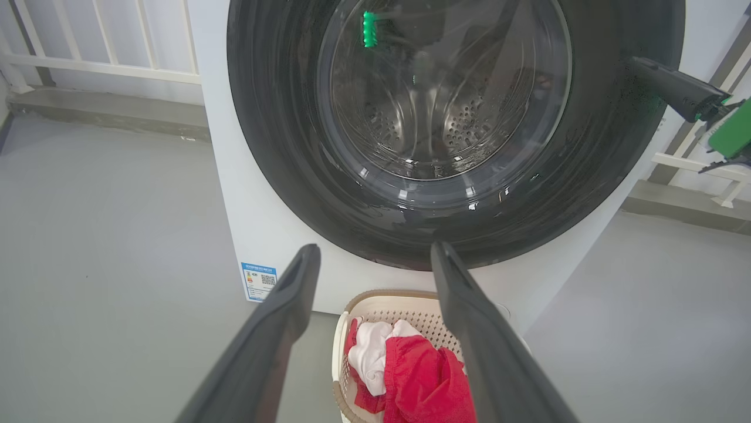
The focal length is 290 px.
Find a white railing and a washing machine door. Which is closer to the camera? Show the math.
White railing: at (89, 66), depth ≈ 119.2 cm
Washing machine door: at (282, 146), depth ≈ 36.7 cm
Comparison: 36.7 < 119.2
Closer: washing machine door
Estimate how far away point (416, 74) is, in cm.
35.8
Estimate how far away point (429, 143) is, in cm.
41.5
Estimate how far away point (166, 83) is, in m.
1.275
